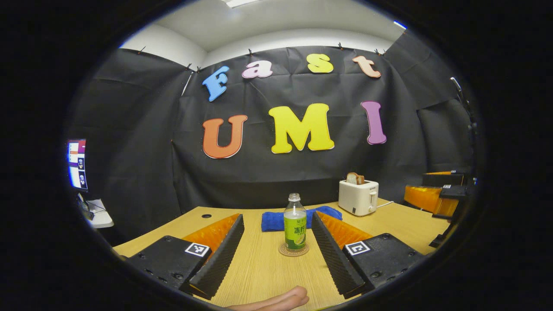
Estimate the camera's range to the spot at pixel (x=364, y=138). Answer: 26.1 inches
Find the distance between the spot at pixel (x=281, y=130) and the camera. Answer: 27.6 inches
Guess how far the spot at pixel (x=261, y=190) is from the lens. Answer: 27.3 inches
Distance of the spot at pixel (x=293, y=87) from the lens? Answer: 27.9 inches
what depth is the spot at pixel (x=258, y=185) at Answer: 27.2 inches
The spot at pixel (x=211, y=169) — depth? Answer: 28.2 inches
